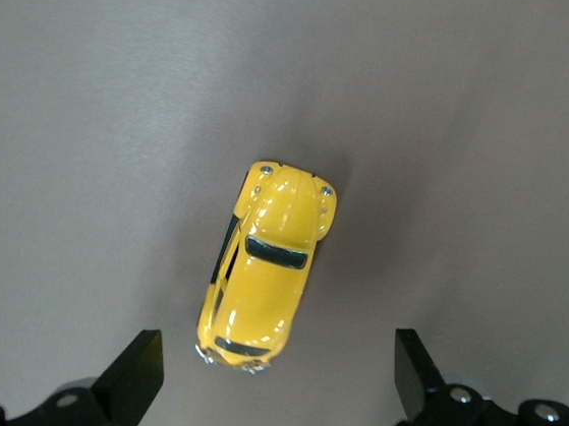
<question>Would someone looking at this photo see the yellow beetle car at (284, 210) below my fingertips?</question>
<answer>no</answer>
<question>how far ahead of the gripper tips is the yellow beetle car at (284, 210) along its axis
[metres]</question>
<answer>approx. 0.022 m</answer>
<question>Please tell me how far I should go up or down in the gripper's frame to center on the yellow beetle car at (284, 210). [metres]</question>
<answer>0.050 m up</answer>
